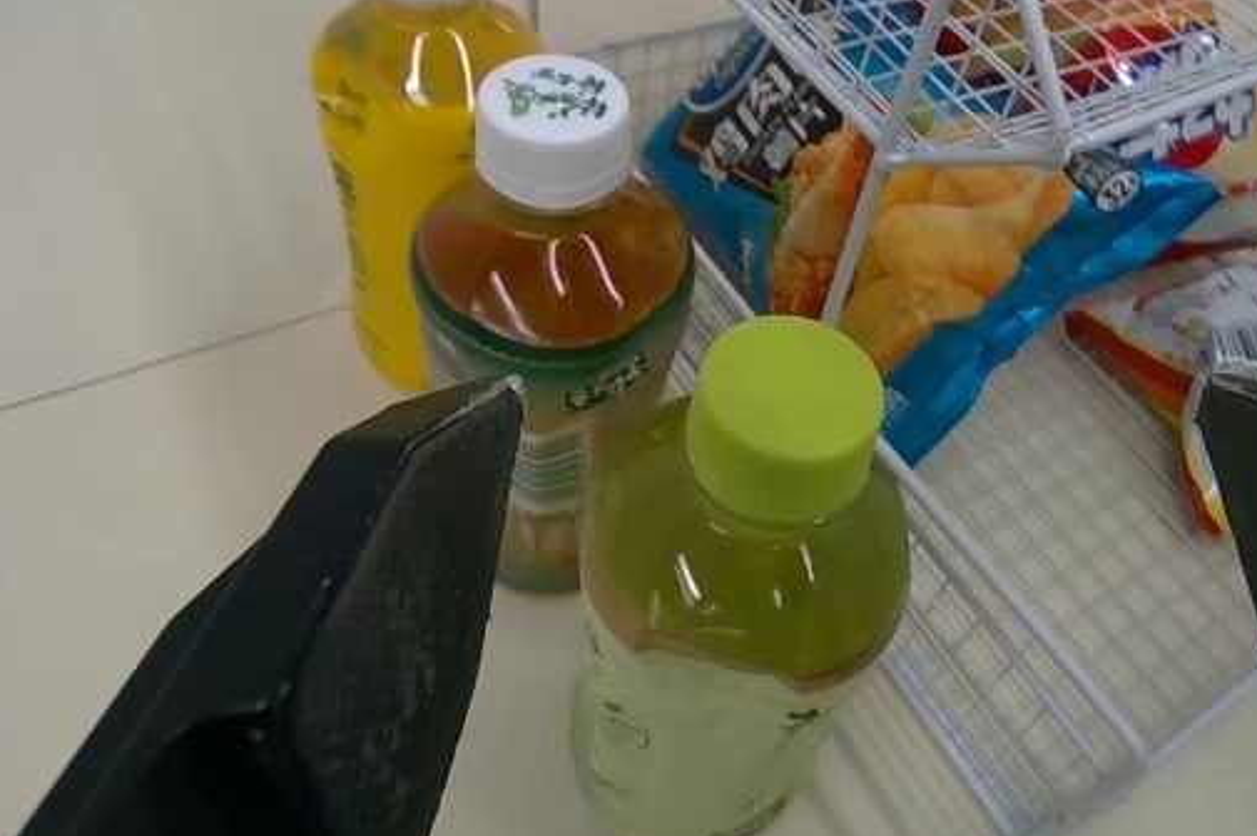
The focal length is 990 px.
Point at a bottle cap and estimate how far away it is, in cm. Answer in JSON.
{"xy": [787, 404], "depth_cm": 14.9}
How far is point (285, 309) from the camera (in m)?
0.334
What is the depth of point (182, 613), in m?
0.063
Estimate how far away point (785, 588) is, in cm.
16.2
